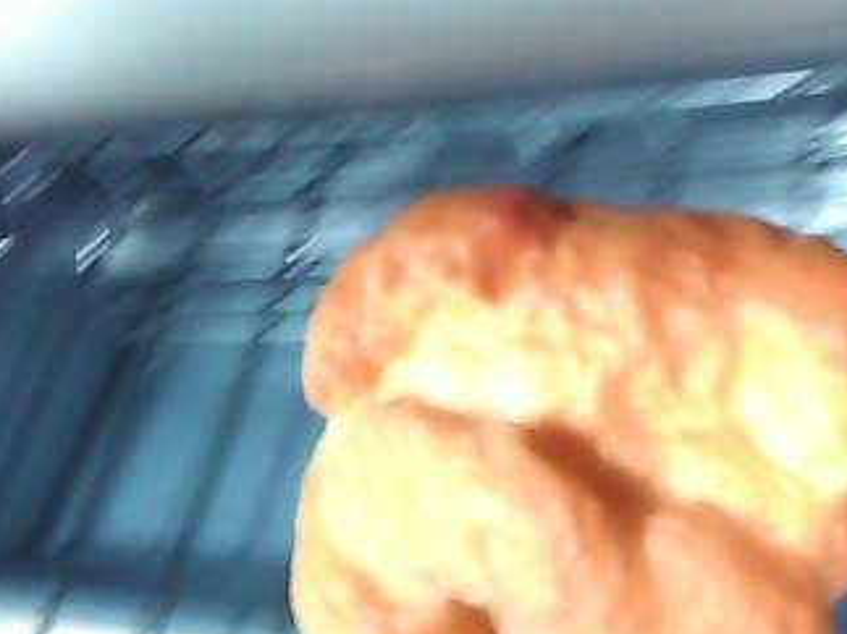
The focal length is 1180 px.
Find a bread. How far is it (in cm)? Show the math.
Pixel: (596, 483)
Edge pixels: (291, 592), (831, 622)
Size in the image = sqrt((831 - 291)^2 + (622 - 592)^2) = 541 px
Physical size: about 4.2 cm
Distance from the camera = focal length * physical size / size in the image = 1180 * 4.2 / 541 = 9.2 cm
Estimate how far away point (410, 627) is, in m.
0.089
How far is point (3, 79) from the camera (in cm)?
21.3
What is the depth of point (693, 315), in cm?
9.1
